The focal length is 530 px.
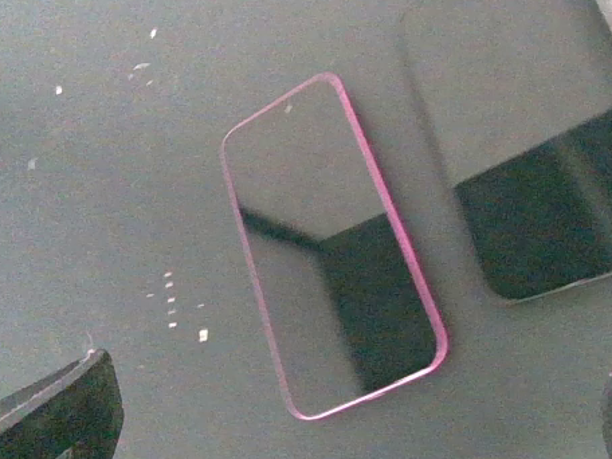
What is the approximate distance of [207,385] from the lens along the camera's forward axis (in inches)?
9.82

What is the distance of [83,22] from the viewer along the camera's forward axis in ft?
1.286

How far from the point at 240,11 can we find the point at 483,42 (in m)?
0.154

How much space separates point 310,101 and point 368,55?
37mm

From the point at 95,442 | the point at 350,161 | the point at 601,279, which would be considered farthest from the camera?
the point at 350,161

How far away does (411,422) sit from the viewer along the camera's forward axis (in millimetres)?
200

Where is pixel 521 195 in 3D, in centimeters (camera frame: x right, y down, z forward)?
(8.5, -1.3, 20.1)

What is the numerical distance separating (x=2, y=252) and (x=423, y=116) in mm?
282

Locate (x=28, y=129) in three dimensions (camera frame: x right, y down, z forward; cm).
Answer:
(-19.3, -7.0, 38.2)

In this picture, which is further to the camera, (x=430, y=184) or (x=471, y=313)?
(x=430, y=184)

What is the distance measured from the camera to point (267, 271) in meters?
0.251

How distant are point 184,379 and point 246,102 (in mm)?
145

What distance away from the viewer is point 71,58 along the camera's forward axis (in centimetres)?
38.5

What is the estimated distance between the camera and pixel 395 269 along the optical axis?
220 millimetres

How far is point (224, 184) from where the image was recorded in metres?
0.280

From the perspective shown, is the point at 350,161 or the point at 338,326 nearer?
the point at 338,326

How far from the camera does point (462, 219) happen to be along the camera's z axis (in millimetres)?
210

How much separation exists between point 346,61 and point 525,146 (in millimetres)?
105

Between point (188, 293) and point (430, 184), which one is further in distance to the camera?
point (188, 293)

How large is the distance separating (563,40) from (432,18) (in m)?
0.063

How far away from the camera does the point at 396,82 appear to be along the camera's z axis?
24.6 cm

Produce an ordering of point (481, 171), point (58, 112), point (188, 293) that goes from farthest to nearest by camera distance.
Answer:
point (58, 112)
point (188, 293)
point (481, 171)

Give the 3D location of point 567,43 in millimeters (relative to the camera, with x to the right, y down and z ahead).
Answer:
(110, -79, 209)
